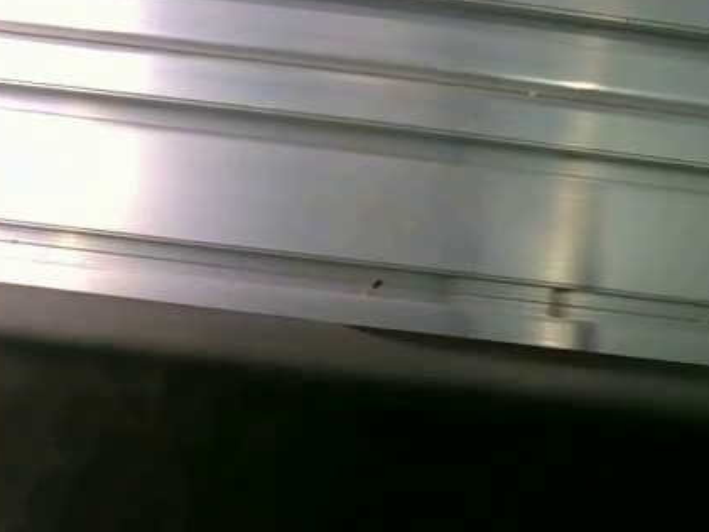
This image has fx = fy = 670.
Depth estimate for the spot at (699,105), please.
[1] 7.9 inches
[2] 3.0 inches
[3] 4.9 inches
1

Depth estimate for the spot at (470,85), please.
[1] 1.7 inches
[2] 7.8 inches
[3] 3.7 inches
2

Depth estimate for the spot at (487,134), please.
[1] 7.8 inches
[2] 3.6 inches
1

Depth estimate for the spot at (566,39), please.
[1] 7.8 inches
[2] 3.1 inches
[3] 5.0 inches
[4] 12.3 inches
1

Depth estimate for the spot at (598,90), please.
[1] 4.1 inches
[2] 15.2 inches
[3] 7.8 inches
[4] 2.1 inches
3

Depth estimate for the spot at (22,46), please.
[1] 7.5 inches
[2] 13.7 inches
1

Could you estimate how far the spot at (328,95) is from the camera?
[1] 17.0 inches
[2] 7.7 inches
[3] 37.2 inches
2

